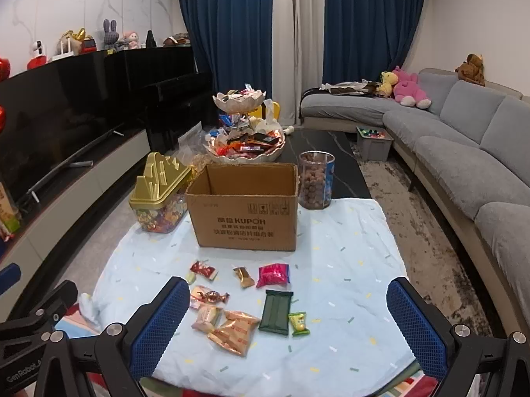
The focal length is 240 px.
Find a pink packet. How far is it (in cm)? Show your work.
Pixel: (273, 275)
Endpoints: (258, 276), (289, 272)
Size in pixels = √((289 - 258)² + (276 - 272)²) = 31 px
Physical size ≈ 6.0 cm
Distance from the camera = focal length · physical size / size in pixels = 240 · 6.0 / 31 = 46.5 cm
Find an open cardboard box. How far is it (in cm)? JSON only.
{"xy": [246, 208], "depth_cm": 47.7}
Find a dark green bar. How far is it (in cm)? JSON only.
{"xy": [276, 311], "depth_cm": 40.8}
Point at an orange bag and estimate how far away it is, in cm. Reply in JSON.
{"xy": [234, 331], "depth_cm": 34.8}
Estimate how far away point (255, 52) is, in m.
2.329
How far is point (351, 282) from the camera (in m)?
0.466
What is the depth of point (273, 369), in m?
0.322
